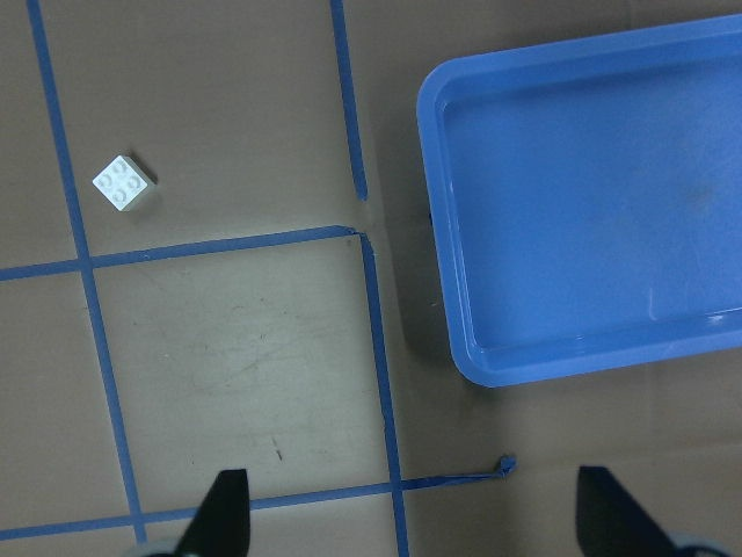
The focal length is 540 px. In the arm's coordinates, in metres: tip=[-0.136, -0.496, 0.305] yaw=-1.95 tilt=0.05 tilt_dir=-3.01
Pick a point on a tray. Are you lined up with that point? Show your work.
Tray: pixel (593, 208)
Where the gripper would land: (378, 291)
Error right in the picture ≈ 0.184 m
Error up in the picture ≈ 0.070 m
Picture right, in the arm's axes = (cos(yaw), sin(yaw)) = (cos(-1.95), sin(-1.95)) = (-0.370, -0.929)
Picture up, in the arm's axes = (-sin(yaw), cos(yaw)) = (0.929, -0.370)
Move = error right · picture right + error up · picture up = 0.184 · (-0.370, -0.929) + 0.070 · (0.929, -0.370) = (-0.003, -0.197) m
New position = tip + move = (-0.136, -0.496) + (-0.003, -0.197) = (-0.139, -0.693) m
Length of the move = √((-0.003)² + (-0.197)²) = 0.197 m
Lined up (within 0.02 m)? 0.197 ≥ 0.02, so no
